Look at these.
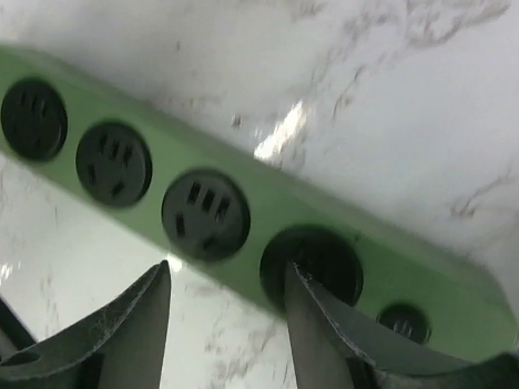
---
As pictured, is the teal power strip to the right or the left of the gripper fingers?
left
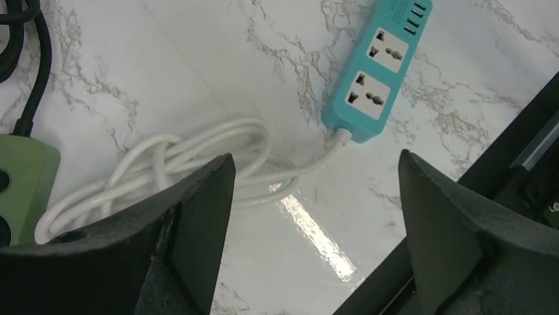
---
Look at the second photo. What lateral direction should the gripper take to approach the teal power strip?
right
